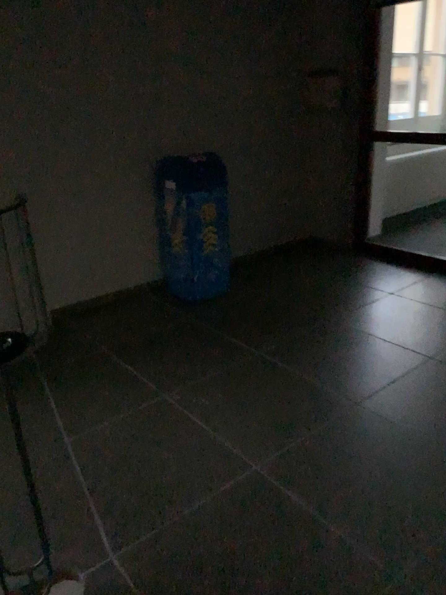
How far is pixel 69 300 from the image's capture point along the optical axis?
377 centimetres

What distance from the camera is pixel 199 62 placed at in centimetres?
391

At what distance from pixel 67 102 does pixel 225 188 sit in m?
1.43

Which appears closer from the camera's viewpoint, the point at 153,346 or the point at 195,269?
the point at 153,346

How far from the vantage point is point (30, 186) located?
3.34 metres

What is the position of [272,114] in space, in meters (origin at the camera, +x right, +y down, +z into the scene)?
(0.45, -1.60, 4.50)

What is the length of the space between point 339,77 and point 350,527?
3850mm

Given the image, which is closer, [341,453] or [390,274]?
[341,453]

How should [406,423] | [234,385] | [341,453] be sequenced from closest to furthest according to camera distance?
1. [341,453]
2. [406,423]
3. [234,385]

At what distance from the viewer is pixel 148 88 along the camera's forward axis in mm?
3686

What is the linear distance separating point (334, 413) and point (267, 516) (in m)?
0.72

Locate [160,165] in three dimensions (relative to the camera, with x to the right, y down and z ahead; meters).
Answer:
(-0.44, -0.89, 3.54)

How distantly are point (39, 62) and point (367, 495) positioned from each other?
3.10 m

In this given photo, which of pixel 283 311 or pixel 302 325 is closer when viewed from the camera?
pixel 302 325

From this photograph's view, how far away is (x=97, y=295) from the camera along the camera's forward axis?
12.8 ft

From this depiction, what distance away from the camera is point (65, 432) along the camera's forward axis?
7.80 feet

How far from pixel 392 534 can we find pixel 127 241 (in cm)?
283

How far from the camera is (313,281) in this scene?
4066 mm

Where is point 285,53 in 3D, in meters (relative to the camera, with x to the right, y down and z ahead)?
(0.56, -2.10, 4.40)

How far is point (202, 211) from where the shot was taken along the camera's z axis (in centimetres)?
360

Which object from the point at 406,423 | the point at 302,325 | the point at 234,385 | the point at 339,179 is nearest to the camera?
the point at 406,423

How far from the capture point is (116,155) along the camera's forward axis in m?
3.67

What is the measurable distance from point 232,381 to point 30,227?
178cm
